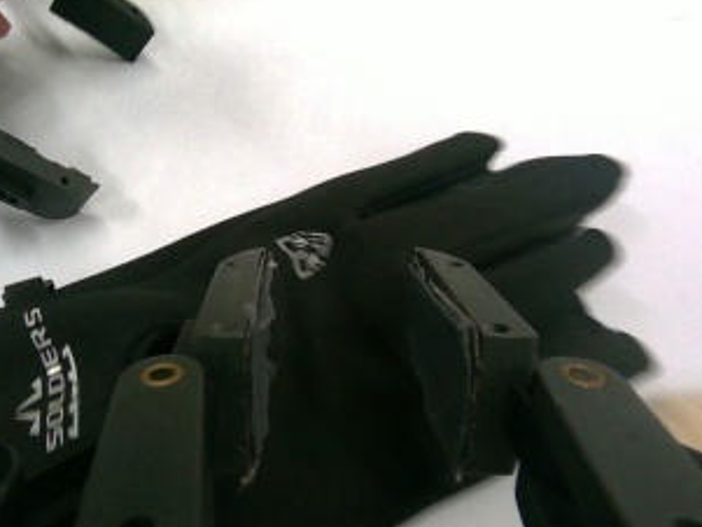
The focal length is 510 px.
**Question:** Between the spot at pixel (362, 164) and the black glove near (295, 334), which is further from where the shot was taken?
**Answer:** the spot at pixel (362, 164)

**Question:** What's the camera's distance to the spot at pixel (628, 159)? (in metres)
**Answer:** approximately 0.210 metres

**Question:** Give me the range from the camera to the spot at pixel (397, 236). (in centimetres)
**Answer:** approximately 17.5 centimetres

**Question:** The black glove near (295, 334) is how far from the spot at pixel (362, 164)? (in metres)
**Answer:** approximately 0.080 metres

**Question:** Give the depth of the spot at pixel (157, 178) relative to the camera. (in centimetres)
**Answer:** approximately 19.2 centimetres

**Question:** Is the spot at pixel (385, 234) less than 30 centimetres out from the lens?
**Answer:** yes

